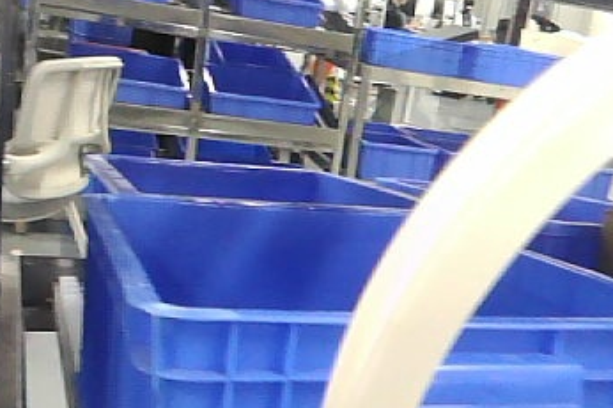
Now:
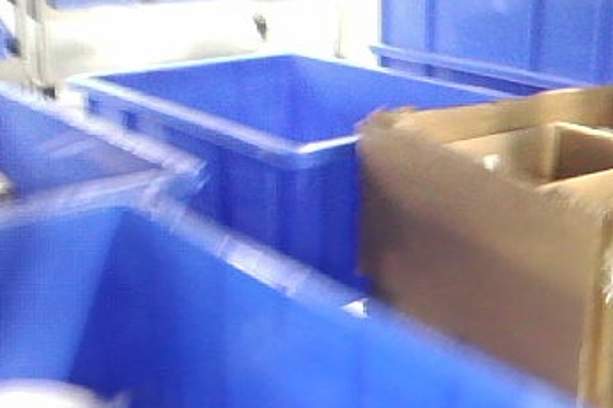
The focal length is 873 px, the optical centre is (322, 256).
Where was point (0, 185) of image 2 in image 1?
hidden
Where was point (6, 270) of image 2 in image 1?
[318, 242]
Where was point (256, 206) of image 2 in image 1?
hidden
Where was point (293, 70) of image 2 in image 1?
hidden
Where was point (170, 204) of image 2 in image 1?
hidden
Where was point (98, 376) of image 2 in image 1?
hidden
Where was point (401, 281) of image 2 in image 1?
out of view
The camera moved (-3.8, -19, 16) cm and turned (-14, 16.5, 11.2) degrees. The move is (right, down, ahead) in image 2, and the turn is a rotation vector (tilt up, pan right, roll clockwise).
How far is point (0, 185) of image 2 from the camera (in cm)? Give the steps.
Match in image 1: hidden, so can't triangulate
Depth by eye ≈ 89.4 cm
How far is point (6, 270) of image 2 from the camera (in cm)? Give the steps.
Match in image 1: (318, 242)
Lens distortion: small
Corrected for the turn = (318, 242) rotated by (14, -16.5, -11.2) degrees = (30, 45)
Shift in y = 45 − 270 = -225 px
Pixels from centre = 45 − 256 = -211 px
Depth = (focal length × move down − pixels from centre × move ahead) ÷ shift = (873 × (-19) − (-211) × 16) ÷ (-225) = (-16587 − (-3376)) ÷ (-225) = -13211 ÷ (-225) = 58.7 cm
